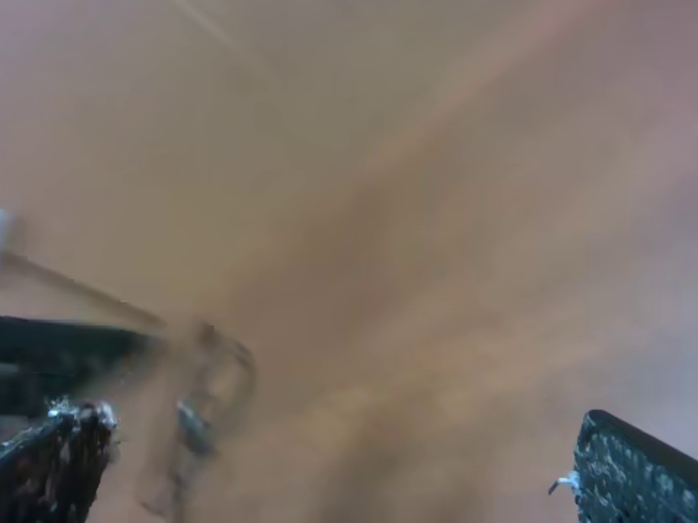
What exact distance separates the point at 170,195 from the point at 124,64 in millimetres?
234

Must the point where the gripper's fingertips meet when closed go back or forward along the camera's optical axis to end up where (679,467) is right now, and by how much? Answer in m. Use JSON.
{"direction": "back", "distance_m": 0.026}

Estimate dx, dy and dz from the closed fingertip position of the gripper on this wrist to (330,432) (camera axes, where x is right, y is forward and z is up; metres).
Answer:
(-0.017, 0.345, -0.125)

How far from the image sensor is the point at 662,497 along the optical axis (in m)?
0.07

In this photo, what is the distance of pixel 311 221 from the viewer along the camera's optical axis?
668 millimetres

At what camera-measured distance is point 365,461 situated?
0.39 m

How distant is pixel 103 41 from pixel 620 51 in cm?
58.2

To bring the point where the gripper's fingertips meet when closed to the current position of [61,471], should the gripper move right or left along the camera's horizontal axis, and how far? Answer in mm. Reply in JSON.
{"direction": "left", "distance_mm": 49}

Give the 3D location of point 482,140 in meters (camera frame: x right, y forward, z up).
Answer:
(0.129, 0.455, 0.117)

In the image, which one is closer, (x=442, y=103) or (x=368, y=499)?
(x=368, y=499)

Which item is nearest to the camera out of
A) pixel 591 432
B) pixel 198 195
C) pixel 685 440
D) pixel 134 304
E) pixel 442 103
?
pixel 591 432

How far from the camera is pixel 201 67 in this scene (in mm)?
616

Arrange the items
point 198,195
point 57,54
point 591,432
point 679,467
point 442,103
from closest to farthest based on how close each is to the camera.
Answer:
point 679,467 → point 591,432 → point 442,103 → point 57,54 → point 198,195

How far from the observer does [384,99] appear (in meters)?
0.64

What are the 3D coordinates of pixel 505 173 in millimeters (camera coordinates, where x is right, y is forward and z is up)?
(136, 410, 77)

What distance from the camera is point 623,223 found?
1.006ft

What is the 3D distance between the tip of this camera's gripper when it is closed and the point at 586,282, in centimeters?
26.6

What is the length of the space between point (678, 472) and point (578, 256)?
278mm

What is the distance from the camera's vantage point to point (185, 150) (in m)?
0.72

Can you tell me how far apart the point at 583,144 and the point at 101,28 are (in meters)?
0.57

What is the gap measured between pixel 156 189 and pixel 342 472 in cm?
58.4

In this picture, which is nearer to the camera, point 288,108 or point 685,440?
point 685,440

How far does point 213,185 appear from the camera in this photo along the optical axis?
775 millimetres

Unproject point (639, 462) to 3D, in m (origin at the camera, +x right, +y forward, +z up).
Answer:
(0.047, 0.075, -0.032)

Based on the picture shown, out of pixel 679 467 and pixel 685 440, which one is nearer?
pixel 679 467

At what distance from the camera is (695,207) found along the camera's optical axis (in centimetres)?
27.6

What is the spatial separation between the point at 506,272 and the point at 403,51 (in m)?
0.36
